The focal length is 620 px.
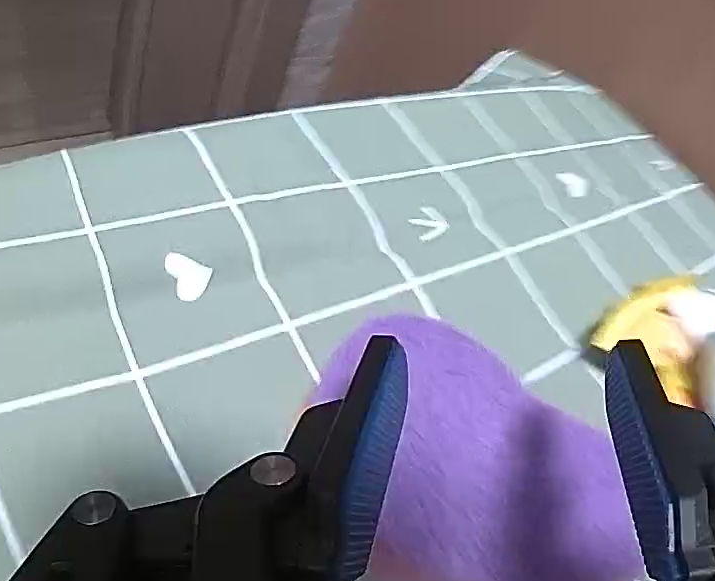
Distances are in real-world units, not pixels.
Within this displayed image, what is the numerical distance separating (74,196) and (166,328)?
0.052m

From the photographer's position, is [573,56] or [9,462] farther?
[573,56]

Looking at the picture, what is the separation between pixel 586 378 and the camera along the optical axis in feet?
0.683

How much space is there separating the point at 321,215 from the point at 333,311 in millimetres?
38

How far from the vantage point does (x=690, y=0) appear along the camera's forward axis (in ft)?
1.064

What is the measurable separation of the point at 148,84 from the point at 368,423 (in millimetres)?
614

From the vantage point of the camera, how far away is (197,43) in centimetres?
59.1

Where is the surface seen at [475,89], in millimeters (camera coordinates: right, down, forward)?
(60, -105, 305)

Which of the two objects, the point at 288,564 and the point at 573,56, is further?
the point at 573,56

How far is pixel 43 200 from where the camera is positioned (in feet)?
0.557

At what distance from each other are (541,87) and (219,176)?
220mm

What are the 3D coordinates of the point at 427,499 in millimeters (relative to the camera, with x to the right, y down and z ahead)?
(14, 47, 132)

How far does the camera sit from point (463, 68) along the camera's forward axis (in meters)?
0.510

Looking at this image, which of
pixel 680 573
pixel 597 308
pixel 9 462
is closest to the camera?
pixel 680 573

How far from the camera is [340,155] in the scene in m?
0.233

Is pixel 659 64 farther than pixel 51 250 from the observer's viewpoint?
Yes

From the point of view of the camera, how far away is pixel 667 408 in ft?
0.295

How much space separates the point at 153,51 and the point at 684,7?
50.2 centimetres

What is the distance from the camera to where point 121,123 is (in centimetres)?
66.6

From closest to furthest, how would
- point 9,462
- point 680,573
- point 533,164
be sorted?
point 680,573 → point 9,462 → point 533,164

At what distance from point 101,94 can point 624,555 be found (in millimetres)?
1007

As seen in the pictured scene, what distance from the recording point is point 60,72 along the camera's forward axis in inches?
36.31

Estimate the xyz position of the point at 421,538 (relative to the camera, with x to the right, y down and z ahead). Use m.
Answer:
(0.011, 0.054, 0.126)
